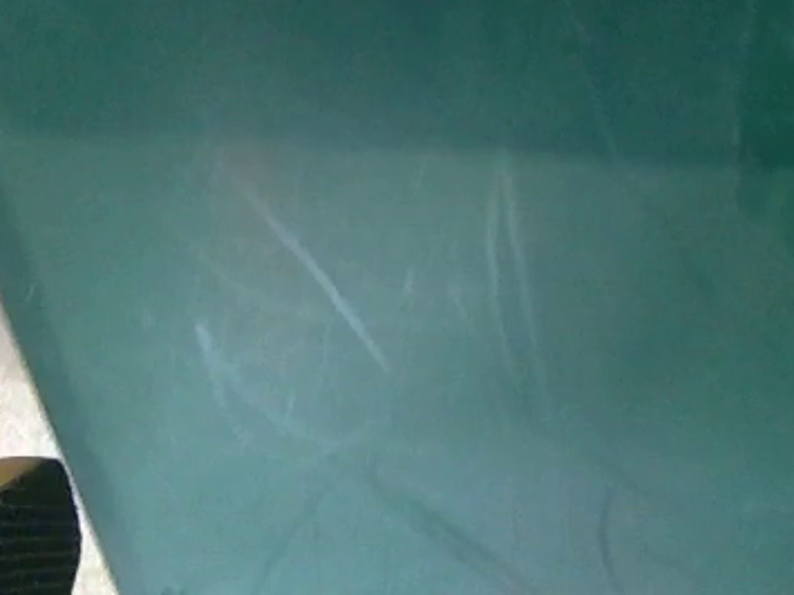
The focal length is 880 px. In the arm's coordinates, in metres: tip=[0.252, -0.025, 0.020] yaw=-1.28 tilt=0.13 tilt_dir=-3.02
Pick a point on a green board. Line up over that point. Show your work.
Green board: at (477, 211)
Spot straight below the gripper: (480, 404)
Gap right in the image ≈ 0.000 m
Gap up in the image ≈ 0.025 m
Image right, in the arm's axes = (cos(yaw), sin(yaw)) = (cos(-1.28), sin(-1.28)) = (0.287, -0.958)
Image up, in the arm's axes = (-sin(yaw), cos(yaw)) = (0.958, 0.287)
Move = gap right · image right + gap up · image up = 0.000 · (0.287, -0.958) + 0.025 · (0.958, 0.287) = (0.024, 0.007) m
Goal = tip + move = (0.252, -0.025) + (0.024, 0.007) = (0.276, -0.018) m
Distance to move = √(0.024² + 0.007²) = 0.025 m
Already lined up (within 0.02 m)? 0.025 ≥ 0.02, so no
